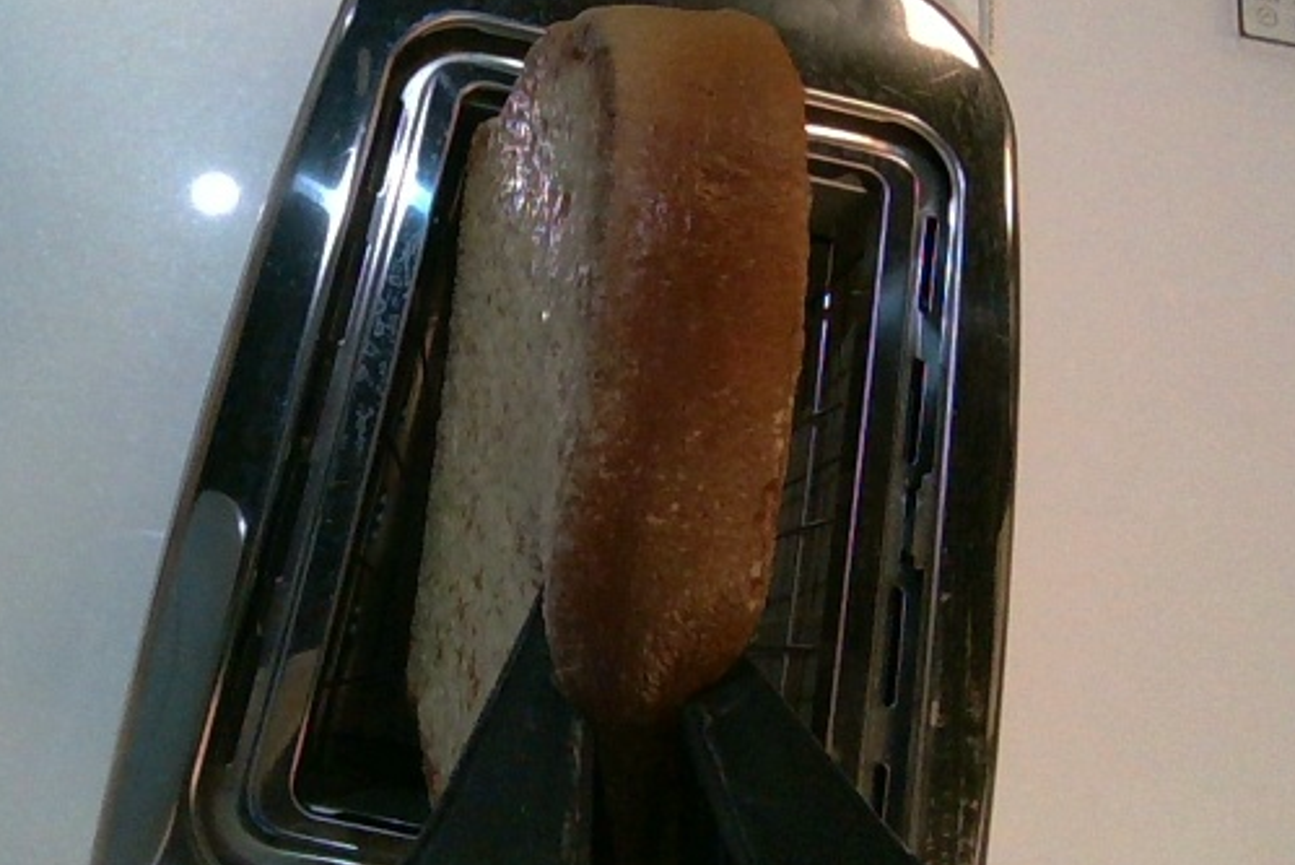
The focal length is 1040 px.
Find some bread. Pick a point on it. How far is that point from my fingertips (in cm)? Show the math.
Where the fingertips would meet: at (613, 602), depth ≈ 10.0 cm
Bread: at (631, 248), depth ≈ 8.1 cm
Forward = object depth - fingertip depth = 8.1 - 10.0 = -1.9 cm
Right of the fingertips ≈ 0.0 cm
Down from the fingertips ≈ -3.2 cm
Straight-line distance = sqrt(forward^2 + right^2 + down^2) = sqrt((-1.9)^2 + 0.0^2 + (-3.2)^2) = 3.7 cm
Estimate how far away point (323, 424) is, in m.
0.19
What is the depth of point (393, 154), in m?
0.21
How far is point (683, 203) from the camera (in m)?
0.08
